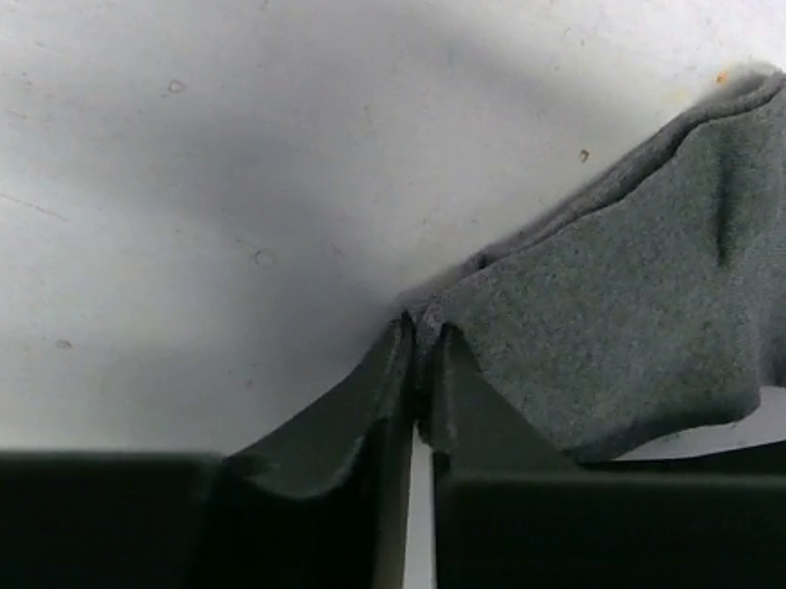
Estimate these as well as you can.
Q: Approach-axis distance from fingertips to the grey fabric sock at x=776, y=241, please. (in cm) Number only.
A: 4.5
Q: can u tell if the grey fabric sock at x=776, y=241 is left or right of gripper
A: right
